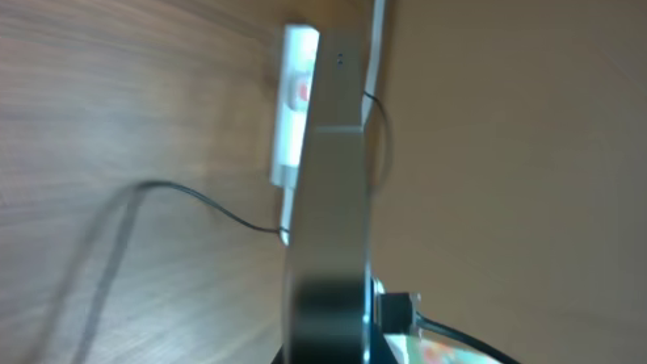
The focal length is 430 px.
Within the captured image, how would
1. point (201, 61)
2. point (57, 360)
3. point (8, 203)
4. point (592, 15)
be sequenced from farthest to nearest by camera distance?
point (592, 15) > point (201, 61) > point (57, 360) > point (8, 203)

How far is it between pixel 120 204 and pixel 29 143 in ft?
0.285

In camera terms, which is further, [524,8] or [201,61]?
[524,8]

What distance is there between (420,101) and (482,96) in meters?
0.121

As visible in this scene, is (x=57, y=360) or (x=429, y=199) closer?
(x=57, y=360)

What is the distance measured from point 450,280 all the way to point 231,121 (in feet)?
2.026

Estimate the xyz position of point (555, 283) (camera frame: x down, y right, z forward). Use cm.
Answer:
(19.3, 44.4, 79.0)

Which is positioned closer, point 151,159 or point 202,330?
point 151,159

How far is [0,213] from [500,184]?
2.541 feet

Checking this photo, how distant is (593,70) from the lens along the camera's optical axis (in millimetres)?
740

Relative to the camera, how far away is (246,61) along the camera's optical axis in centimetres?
47.1

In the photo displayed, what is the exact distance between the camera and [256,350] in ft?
1.975

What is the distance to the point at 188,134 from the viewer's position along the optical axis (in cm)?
41.0

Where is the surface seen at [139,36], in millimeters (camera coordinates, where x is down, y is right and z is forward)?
(-116, -146, 345)

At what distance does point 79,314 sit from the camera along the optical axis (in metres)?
0.336

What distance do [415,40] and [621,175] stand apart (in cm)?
45.9

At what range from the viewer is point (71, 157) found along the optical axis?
310mm

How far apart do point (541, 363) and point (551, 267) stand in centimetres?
19.6

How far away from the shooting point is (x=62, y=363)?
1.085 ft

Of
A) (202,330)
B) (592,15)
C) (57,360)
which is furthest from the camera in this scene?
(592,15)

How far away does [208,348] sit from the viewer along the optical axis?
1.631ft

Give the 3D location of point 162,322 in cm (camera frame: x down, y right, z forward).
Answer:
(13.9, -15.9, 42.2)

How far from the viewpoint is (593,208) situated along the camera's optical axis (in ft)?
2.479
